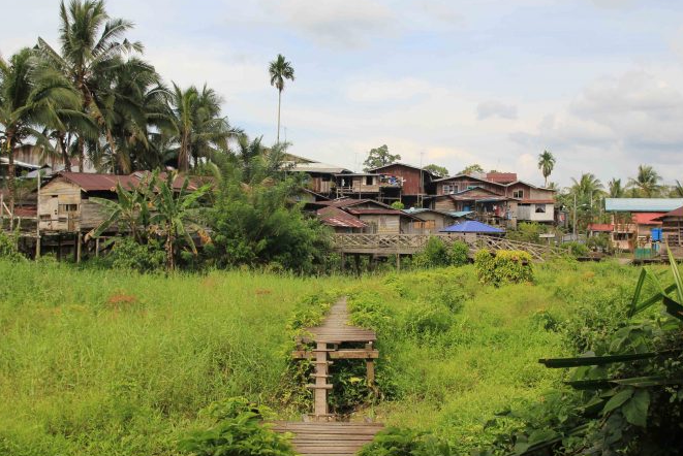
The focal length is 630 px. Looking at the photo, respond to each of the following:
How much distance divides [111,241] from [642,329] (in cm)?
2134

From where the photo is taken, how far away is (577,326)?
616 cm

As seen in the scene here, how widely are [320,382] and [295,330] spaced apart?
81.0 inches

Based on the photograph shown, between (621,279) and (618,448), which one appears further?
(621,279)

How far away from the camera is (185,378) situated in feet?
27.7

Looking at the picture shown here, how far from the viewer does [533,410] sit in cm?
473

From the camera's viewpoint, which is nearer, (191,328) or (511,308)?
(191,328)

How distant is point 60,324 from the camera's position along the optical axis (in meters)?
10.5

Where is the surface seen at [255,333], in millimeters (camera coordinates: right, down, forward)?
(-1468, 1819, 10797)

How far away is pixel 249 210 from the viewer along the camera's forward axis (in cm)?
2547

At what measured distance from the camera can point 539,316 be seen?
479 inches

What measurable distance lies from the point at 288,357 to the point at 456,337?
344 centimetres

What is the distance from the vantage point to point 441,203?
51215 millimetres

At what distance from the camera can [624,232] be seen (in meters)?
51.1

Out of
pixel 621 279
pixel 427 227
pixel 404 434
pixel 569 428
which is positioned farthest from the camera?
pixel 427 227

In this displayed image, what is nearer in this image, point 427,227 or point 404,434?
point 404,434

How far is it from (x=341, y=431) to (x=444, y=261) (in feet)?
75.8

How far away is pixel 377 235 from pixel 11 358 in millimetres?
23243

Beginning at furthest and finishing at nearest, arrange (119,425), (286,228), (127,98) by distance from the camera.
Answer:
(127,98), (286,228), (119,425)

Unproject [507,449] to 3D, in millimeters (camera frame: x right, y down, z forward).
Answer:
(1255, 1672, 4667)

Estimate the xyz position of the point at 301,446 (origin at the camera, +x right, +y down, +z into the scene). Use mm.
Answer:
(-389, 2118, 6063)

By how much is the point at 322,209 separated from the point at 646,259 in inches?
691

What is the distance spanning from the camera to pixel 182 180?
1275 inches
